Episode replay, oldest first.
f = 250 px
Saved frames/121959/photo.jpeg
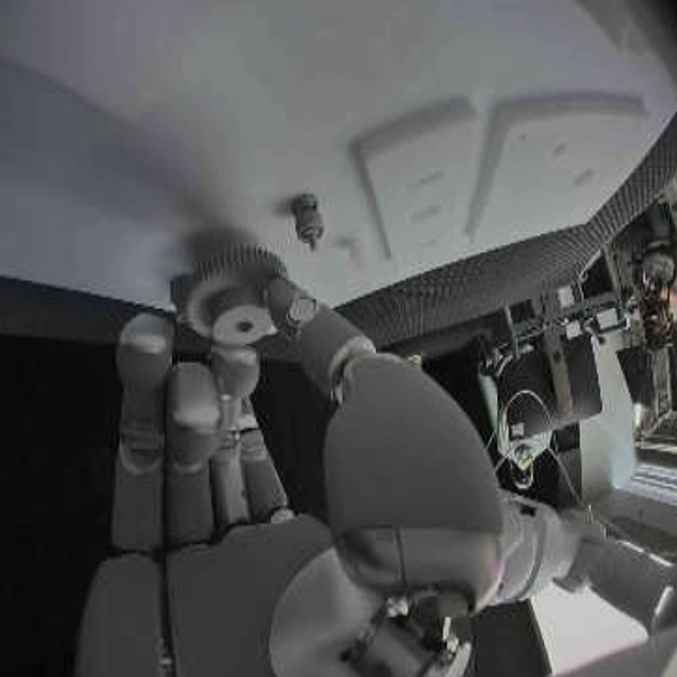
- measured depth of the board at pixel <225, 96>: 60 mm.
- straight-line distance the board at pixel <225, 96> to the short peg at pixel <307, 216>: 57 mm.
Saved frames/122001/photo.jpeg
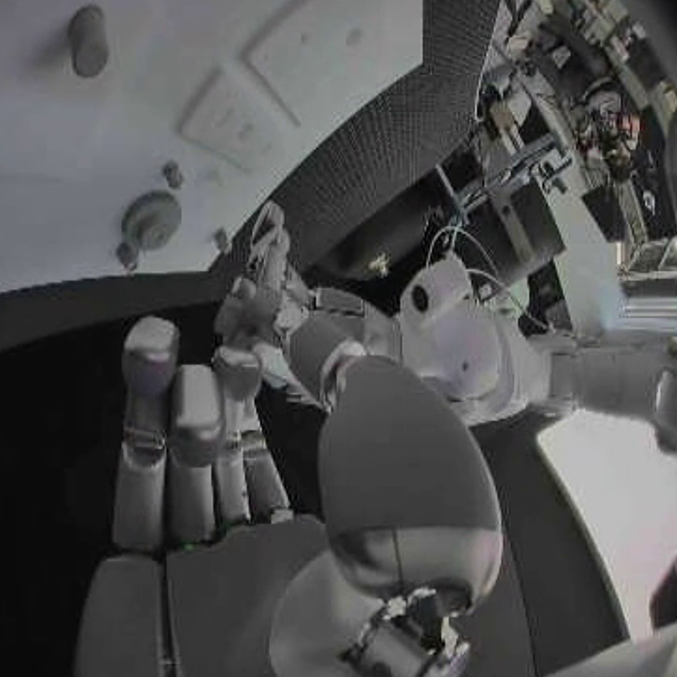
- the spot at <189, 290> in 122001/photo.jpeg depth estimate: 372 mm.
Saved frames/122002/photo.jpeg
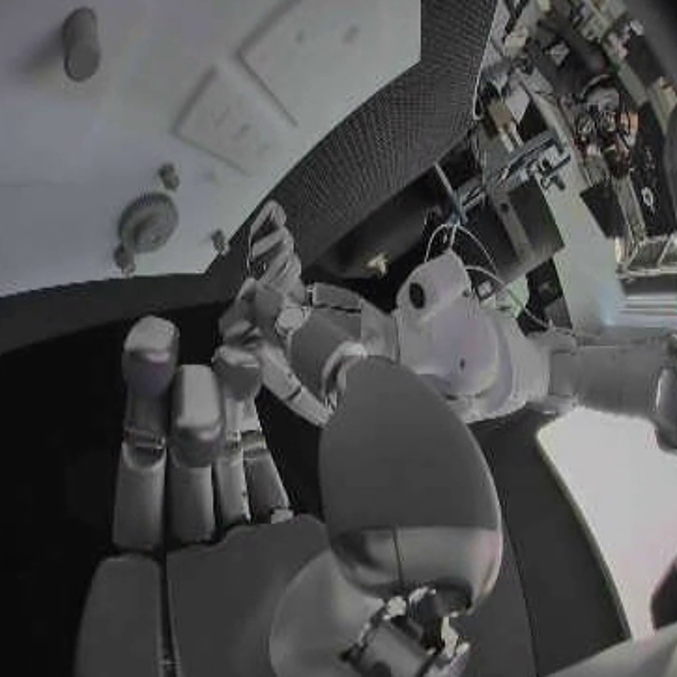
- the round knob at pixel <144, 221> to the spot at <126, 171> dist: 46 mm.
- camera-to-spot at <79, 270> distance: 153 mm.
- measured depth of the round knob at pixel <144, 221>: 171 mm.
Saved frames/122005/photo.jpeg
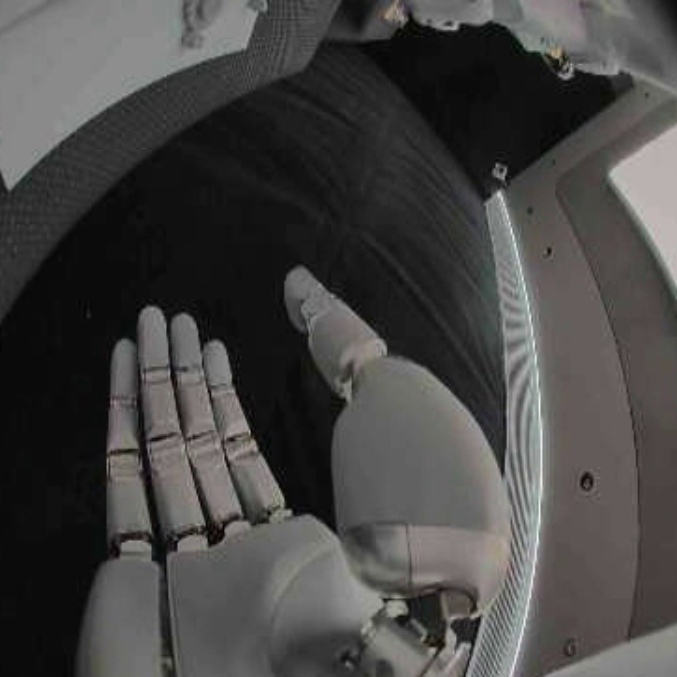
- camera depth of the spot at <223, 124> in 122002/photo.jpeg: 163 mm.
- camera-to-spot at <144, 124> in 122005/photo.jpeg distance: 208 mm.
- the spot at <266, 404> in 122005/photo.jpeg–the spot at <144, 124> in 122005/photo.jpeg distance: 495 mm.
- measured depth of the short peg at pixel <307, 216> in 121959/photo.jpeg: 112 mm.
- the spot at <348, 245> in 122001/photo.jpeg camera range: 1315 mm.
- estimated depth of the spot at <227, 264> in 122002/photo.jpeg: 391 mm.
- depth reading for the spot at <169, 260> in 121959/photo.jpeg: 118 mm.
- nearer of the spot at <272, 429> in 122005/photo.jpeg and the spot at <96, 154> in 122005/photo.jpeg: The spot at <96, 154> in 122005/photo.jpeg.
